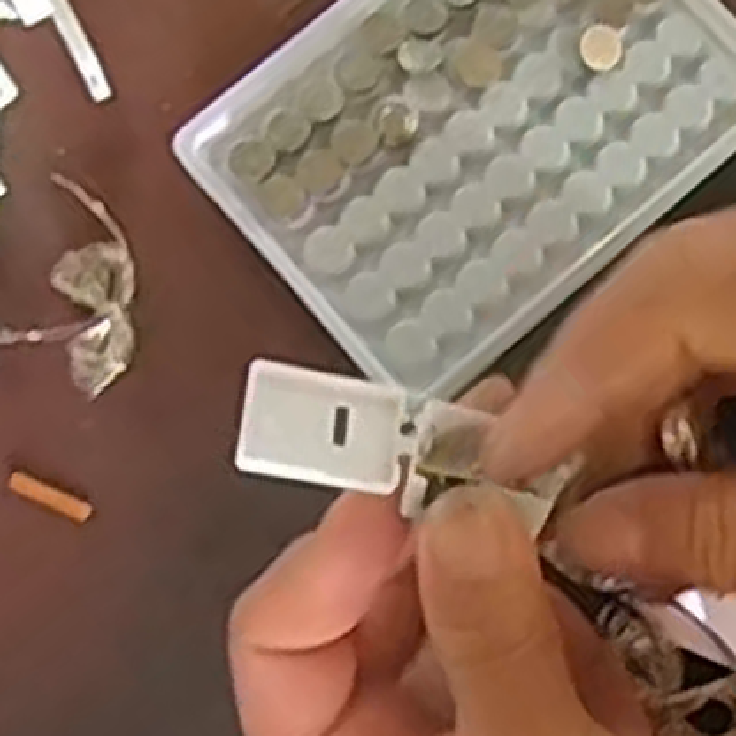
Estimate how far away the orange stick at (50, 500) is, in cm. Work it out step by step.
Edges: (7, 477), (92, 516)
True size ~ 2.4 cm
Size in pixels = sqrt((92 - 7)**2 + (516 - 477)**2) = 94 px
Focal length ~ 1360 px
Distance = focal length * true size / size in pixels = 1360 * 2.4 / 94 = 34.7 cm
